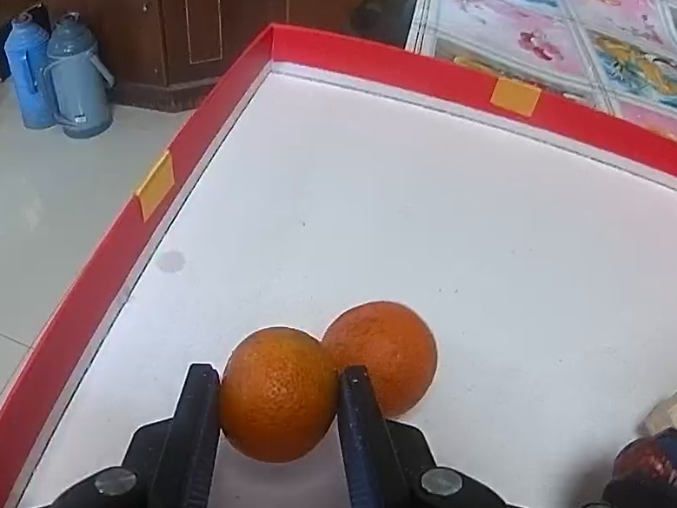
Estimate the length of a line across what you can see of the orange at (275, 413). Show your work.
Actual size ≈ 3.0 cm
Edges: (270, 461), (285, 327)
Size in the image = √((285 - 270)² + (461 - 327)²) = 135 px
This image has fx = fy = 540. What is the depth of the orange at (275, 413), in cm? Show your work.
Distance = focal length × actual size / size in the image = 540 × 3.0 / 135 = 12.0 cm
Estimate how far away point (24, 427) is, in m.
0.126
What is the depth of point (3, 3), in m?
1.654
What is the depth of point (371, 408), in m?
0.102
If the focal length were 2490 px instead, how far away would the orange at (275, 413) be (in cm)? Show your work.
Distance = focal length × actual size / size in the image = 2490 × 3.0 / 135 = 55.3 cm
